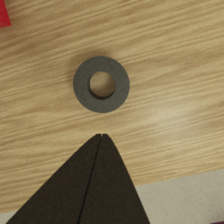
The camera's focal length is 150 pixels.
**Which of the spot at column 86, row 69 and the spot at column 19, row 80 is at the front, depth-wise?
a) the spot at column 86, row 69
b) the spot at column 19, row 80**
a)

**What's the depth to the spot at column 200, row 14?
a) 6 inches
b) 4 inches**
a)

**Not the pixel distance, the real one: how far is the spot at column 200, row 14 from the spot at column 183, row 122?
a) 7 inches
b) 5 inches**
b)

**Checking: how far is the spot at column 70, row 70 from my camera right now?
a) 16 inches
b) 7 inches**
b)

**Depth to the spot at column 156, row 122, please.
a) 5 inches
b) 8 inches**
b)

